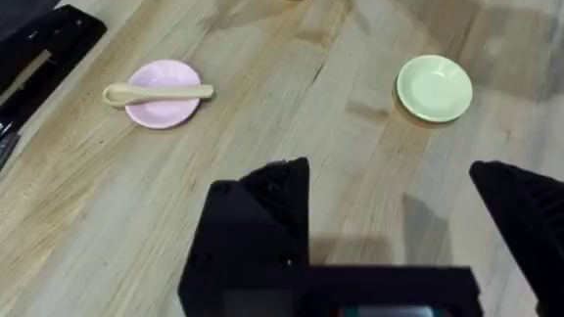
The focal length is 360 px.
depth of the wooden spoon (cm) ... 36.3
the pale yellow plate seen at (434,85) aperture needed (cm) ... 7.9
